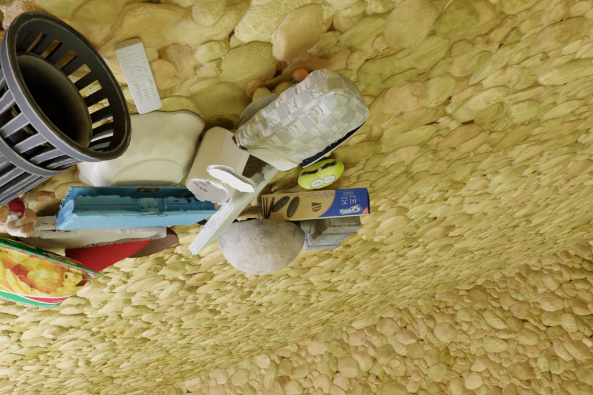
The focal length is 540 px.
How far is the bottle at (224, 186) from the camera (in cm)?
94.2
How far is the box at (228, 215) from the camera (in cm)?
95.1
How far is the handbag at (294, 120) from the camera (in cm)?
75.2
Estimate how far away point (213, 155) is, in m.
0.744
